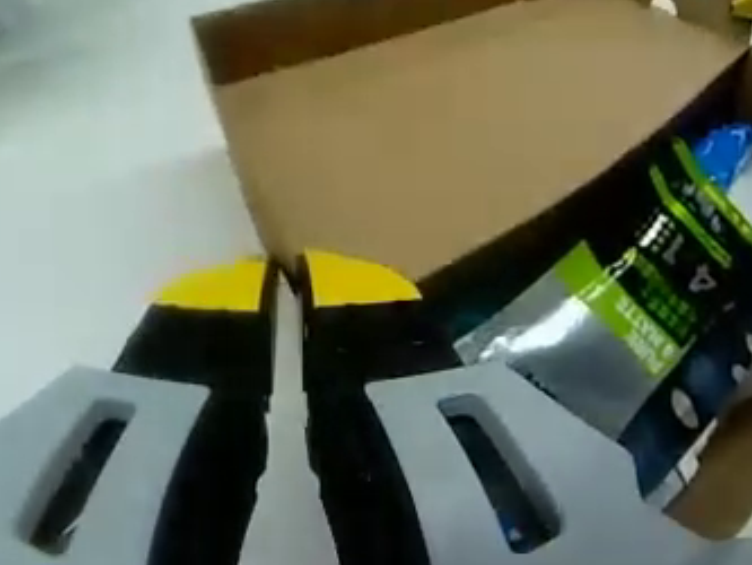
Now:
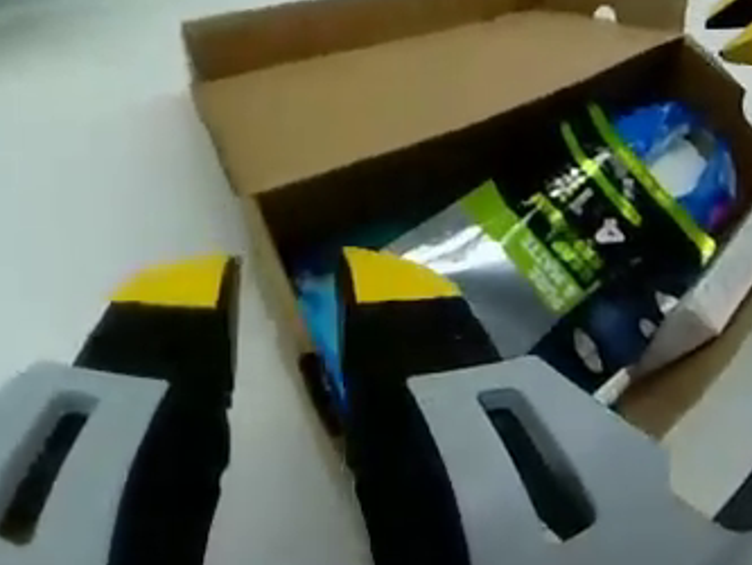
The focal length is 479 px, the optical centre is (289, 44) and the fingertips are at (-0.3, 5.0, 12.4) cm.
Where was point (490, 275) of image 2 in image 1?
[585, 344]
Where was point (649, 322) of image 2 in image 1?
[740, 367]
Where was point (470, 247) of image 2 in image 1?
[565, 317]
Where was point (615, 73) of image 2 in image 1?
[694, 102]
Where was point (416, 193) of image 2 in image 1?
[509, 270]
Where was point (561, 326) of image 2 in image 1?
[660, 390]
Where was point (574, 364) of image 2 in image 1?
[670, 425]
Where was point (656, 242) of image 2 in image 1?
[744, 283]
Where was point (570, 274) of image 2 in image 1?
[667, 333]
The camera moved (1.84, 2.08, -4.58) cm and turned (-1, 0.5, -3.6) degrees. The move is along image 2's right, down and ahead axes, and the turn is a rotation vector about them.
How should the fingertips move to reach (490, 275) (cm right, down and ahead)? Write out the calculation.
In image 1: (585, 344)
Lens distortion: too large to triangulate
Depth by eye ≈ 17.9 cm
Right of the camera ≈ 8.9 cm
Down from the camera ≈ 10.2 cm
Offset = (right, down, depth) − fingertips = (8.9, 10.2, 17.9) − (-0.3, 5.0, 12.4) = (9.2, 5.2, 5.5) cm
Would closing now pinch that exact spot? no
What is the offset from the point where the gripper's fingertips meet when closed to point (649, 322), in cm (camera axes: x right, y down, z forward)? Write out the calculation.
In image 1: (740, 367)
Lens distortion: too large to triangulate
Depth by eye ≈ 14.4 cm
Right of the camera ≈ 16.6 cm
Down from the camera ≈ 12.8 cm
Offset = (right, down, depth) − fingertips = (16.6, 12.8, 14.4) − (-0.3, 5.0, 12.4) = (16.9, 7.8, 2.0) cm
Would closing now pinch that exact spot? no
